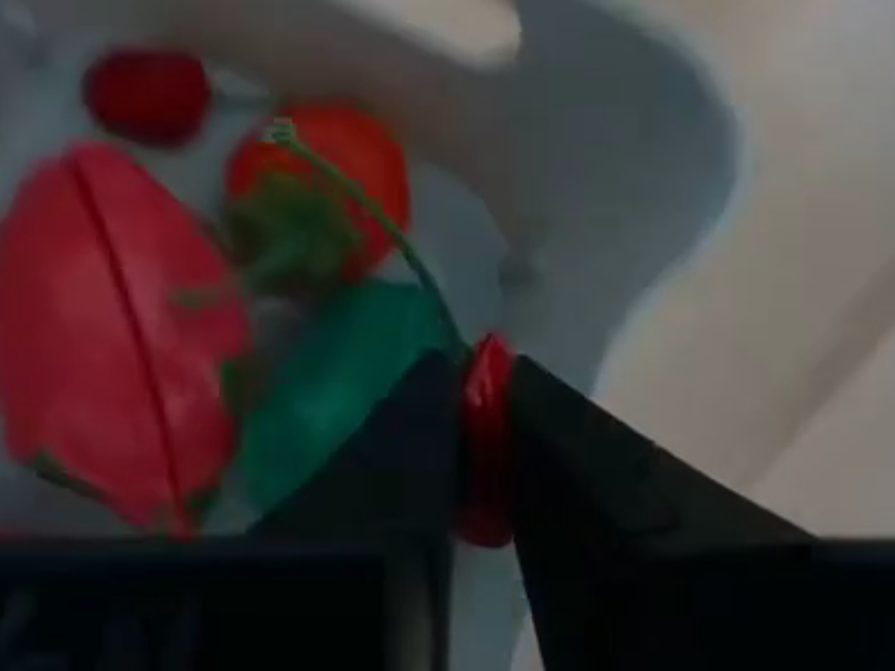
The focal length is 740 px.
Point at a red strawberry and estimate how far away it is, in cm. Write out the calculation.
Location: (144, 85)
Endpoints: (86, 91), (209, 102)
Apparent size = √((209 - 86)² + (102 - 91)²) = 123 px
Real size ≈ 2.7 cm
Depth = focal length × real size / apparent size = 740 × 2.7 / 123 = 16.2 cm
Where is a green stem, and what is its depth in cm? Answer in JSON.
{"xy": [281, 135], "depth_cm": 15.7}
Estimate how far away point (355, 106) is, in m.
0.174
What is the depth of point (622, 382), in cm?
20.6
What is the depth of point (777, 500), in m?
0.214
